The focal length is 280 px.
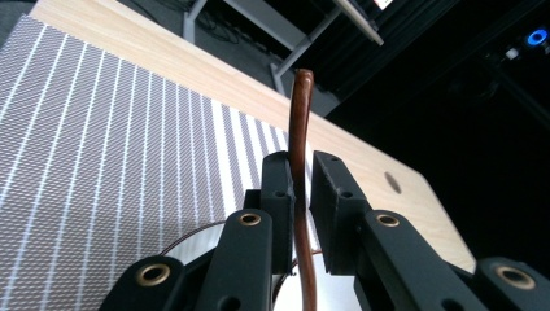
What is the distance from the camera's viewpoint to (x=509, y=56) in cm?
143.1

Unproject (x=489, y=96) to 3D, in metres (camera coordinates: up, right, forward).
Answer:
(0.306, 1.107, 1.440)

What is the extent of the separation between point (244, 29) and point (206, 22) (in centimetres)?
40.7

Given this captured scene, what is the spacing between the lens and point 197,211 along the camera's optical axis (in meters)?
0.20

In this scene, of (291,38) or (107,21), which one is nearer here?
(107,21)

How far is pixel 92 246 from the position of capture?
0.485ft

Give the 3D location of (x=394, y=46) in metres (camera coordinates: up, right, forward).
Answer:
(0.923, 1.006, 2.353)

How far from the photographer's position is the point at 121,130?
0.20 m

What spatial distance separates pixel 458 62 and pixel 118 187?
1.77 metres

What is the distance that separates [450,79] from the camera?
1.57 meters

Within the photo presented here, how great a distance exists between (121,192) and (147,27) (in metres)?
0.20

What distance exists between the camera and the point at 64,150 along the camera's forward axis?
16.6 centimetres

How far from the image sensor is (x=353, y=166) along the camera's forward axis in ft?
1.50

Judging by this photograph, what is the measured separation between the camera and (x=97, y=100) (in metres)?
0.20

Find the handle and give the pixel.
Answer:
(300,122)

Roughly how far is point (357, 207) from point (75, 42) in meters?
0.25

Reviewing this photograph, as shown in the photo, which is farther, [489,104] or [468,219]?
[489,104]

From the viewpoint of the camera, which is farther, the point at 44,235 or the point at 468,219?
the point at 468,219
